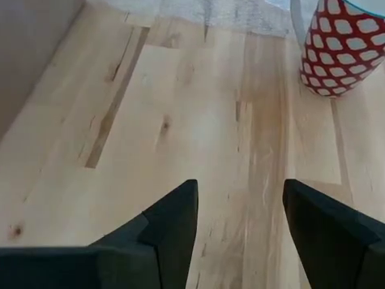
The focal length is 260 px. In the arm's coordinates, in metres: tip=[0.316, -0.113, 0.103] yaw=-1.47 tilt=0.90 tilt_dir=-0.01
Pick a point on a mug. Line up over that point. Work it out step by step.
Mug: at (348, 46)
Where the gripper would land: (215, 244)
Offset right in the image ≈ 0.107 m
Offset up in the image ≈ 0.151 m
Image right, in the arm's axes = (cos(yaw), sin(yaw)) = (cos(-1.47), sin(-1.47)) = (0.101, -0.995)
Image up, in the arm's axes = (-sin(yaw), cos(yaw)) = (0.995, 0.101)
Move = offset right * image right + offset up * image up = 0.107 * (0.101, -0.995) + 0.151 * (0.995, 0.101) = (0.161, -0.091) m
Target = tip + move = (0.316, -0.113) + (0.161, -0.091) = (0.477, -0.204) m
Length of the move = sqrt(0.161^2 + (-0.091)^2) = 0.185 m
Lined up before the move (within 0.02 m)? 0.185 >= 0.02, so no
